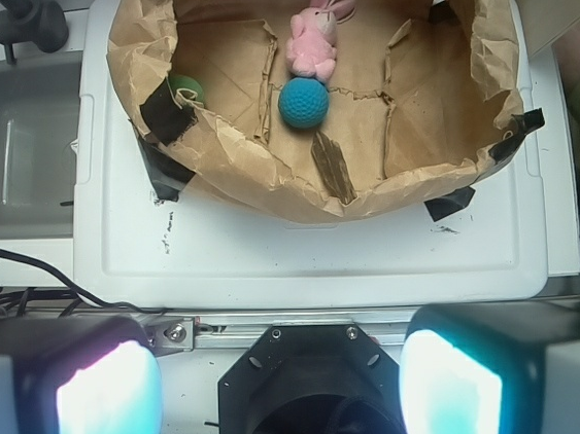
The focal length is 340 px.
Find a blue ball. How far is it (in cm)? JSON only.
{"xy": [303, 102], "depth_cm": 26.2}
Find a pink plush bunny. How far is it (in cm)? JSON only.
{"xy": [310, 45], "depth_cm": 26.5}
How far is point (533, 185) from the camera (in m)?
0.290
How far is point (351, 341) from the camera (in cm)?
24.4
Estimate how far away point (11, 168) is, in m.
0.353
